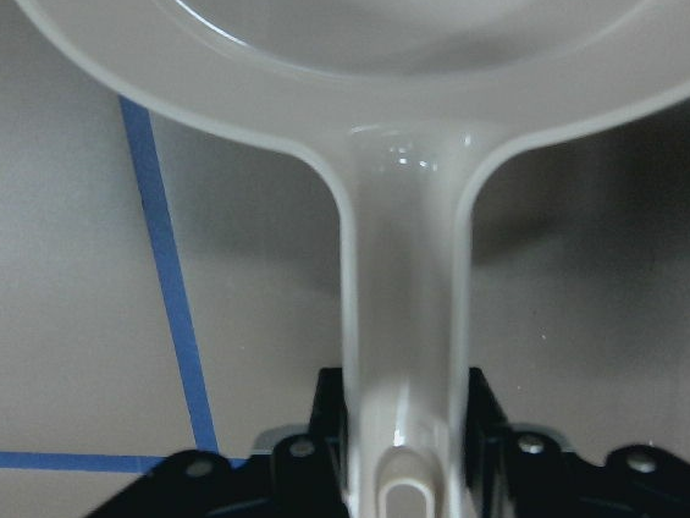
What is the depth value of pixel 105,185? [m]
about 0.211 m

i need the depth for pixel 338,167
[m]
about 0.146 m

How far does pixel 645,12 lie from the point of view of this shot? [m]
about 0.156 m

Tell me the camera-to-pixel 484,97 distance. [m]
about 0.158 m

